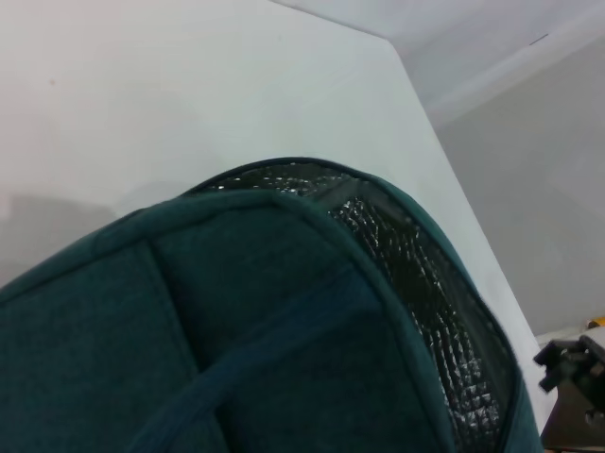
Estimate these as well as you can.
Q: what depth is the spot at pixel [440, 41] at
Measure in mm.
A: 954mm
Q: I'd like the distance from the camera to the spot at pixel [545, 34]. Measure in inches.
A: 45.1in
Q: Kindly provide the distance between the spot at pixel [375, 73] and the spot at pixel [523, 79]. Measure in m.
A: 0.812m
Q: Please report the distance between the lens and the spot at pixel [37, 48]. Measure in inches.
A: 14.4in
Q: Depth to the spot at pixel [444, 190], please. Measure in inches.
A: 32.3in
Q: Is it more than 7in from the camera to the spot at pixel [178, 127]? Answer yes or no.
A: yes
